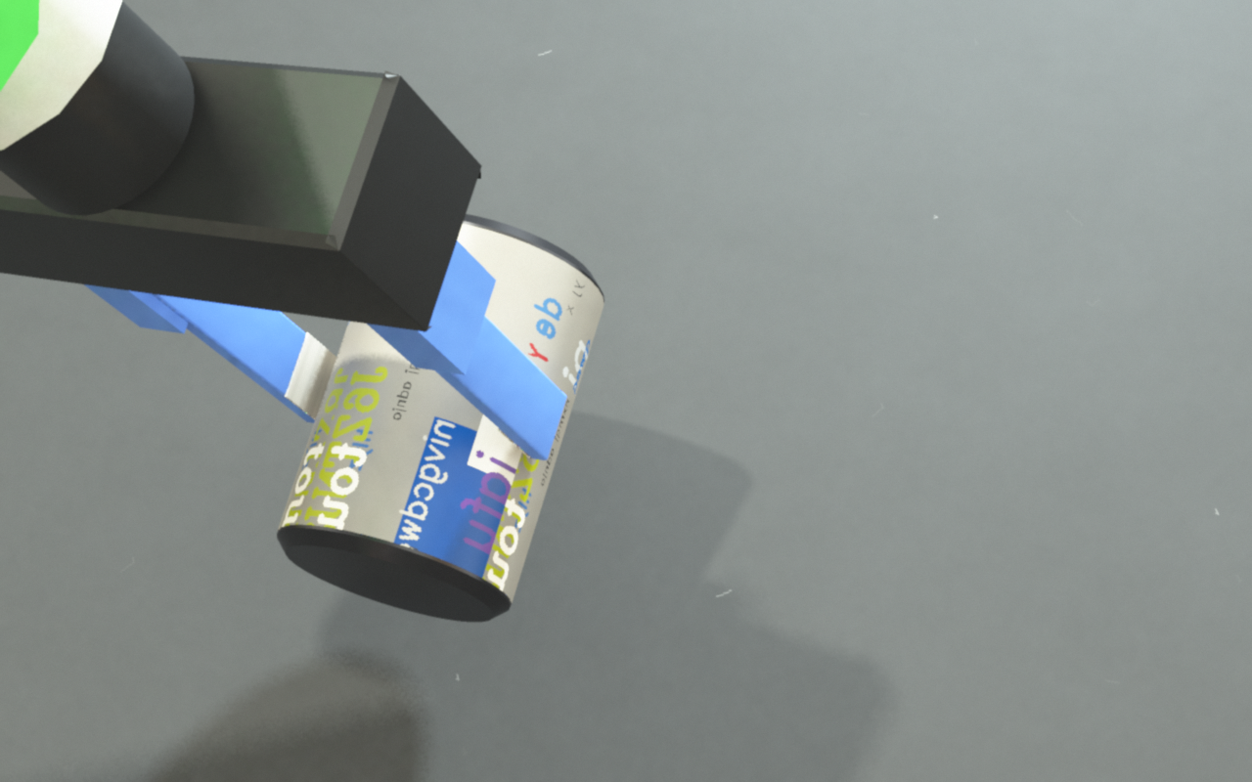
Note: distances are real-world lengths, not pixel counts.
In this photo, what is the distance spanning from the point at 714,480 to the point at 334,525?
176 mm

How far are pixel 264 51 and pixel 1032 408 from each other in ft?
1.116

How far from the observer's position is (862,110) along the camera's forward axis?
3.086ft

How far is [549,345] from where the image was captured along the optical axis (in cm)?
72.5

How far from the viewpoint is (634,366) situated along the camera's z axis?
33.97 inches

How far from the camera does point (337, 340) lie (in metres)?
0.870

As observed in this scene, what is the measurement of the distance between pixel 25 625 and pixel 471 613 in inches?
6.49

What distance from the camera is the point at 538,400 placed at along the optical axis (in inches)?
27.76

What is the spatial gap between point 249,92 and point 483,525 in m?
0.179

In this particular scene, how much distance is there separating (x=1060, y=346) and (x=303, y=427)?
0.895ft

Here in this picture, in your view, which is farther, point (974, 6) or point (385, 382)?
point (974, 6)

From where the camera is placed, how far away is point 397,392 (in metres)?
0.708

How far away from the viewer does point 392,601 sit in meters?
0.751

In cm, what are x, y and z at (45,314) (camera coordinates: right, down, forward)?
(-21.2, -2.8, 87.8)

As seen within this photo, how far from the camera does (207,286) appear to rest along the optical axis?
1.978 feet

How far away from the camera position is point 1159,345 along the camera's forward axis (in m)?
0.868

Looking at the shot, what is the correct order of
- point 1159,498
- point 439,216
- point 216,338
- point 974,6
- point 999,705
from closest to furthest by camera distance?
point 439,216 → point 216,338 → point 999,705 → point 1159,498 → point 974,6

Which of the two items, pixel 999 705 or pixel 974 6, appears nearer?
pixel 999 705

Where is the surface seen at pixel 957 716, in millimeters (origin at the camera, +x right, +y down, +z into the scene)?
(107, 105, 774)

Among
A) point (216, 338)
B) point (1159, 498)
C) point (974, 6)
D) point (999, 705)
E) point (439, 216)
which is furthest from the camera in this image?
point (974, 6)

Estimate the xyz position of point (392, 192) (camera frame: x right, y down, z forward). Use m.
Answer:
(-0.055, -0.047, 0.564)

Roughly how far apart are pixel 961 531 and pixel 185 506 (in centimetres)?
26.6
